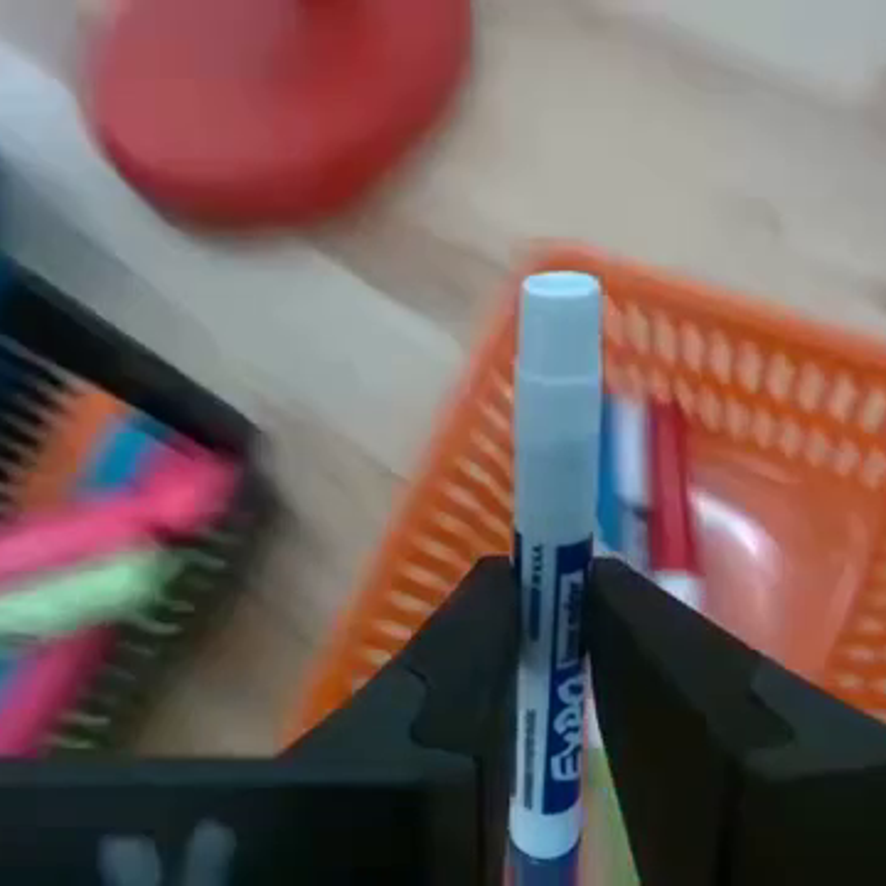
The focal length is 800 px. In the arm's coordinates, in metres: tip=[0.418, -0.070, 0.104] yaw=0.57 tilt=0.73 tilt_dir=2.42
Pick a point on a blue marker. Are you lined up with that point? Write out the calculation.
Blue marker: pixel (559, 303)
Going straight down, the gripper lands at: (551, 582)
Offset right in the image ≈ 0.007 m
Offset up in the image ≈ 0.025 m
Image right, in the arm's axes = (cos(yaw), sin(yaw)) = (cos(0.57), sin(0.57)) = (0.842, 0.540)
Image up, in the arm's axes = (-sin(yaw), cos(yaw)) = (-0.540, 0.842)
Move = offset right × image right + offset up × image up = 0.007 × (0.842, 0.540) + 0.025 × (-0.540, 0.842) = (-0.008, 0.025) m
New position = tip + move = (0.418, -0.070) + (-0.008, 0.025) = (0.410, -0.045) m
Distance to move = √((-0.008)² + 0.025²) = 0.026 m
Lined up (within 0.02 m)? 0.026 ≥ 0.02, so no
